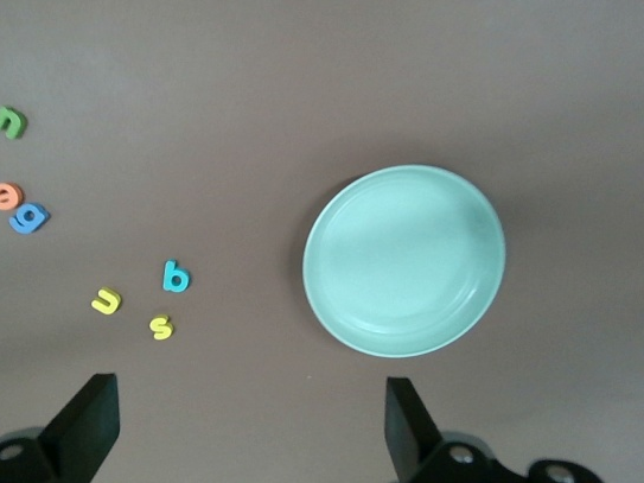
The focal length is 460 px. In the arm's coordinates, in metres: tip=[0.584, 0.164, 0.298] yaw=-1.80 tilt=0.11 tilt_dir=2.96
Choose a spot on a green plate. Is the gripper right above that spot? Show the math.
Green plate: pixel (405, 260)
Where the gripper would land: (270, 214)
Gap right in the image: about 0.136 m
Gap up in the image: about -0.048 m
Image right, in the arm's axes = (cos(yaw), sin(yaw)) = (cos(-1.80), sin(-1.80)) = (-0.227, -0.974)
Image up, in the arm's axes = (-sin(yaw), cos(yaw)) = (0.974, -0.227)
Move = gap right * image right + gap up * image up = 0.136 * (-0.227, -0.974) + (-0.048) * (0.974, -0.227) = (-0.078, -0.122) m
New position = tip + move = (0.584, 0.164) + (-0.078, -0.122) = (0.506, 0.042) m
Length of the move = sqrt((-0.078)^2 + (-0.122)^2) = 0.145 m
Lined up (within 0.02 m)? 0.145 >= 0.02, so no
